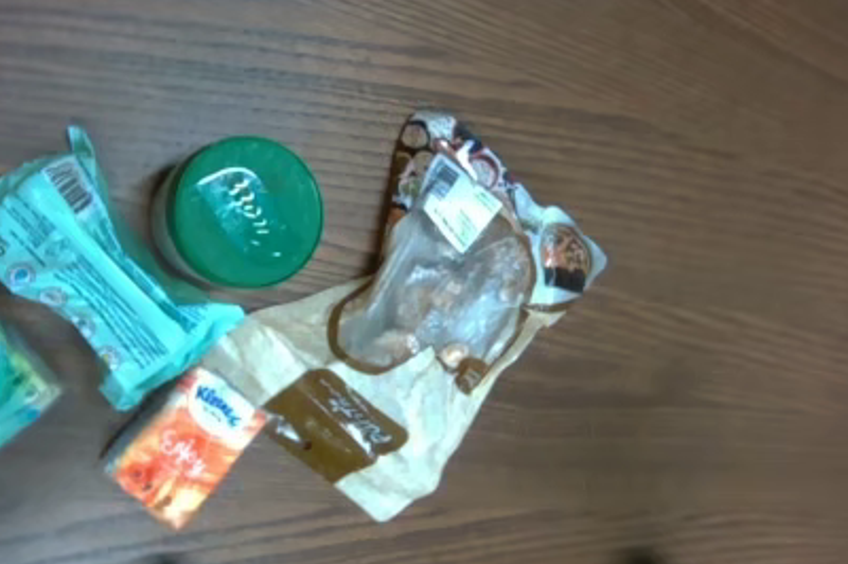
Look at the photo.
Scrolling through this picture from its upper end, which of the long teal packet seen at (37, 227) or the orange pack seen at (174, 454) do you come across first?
the long teal packet
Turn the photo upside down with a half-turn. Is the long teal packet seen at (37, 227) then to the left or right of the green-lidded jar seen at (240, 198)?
right
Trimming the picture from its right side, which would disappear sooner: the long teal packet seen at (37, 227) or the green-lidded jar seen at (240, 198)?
the green-lidded jar
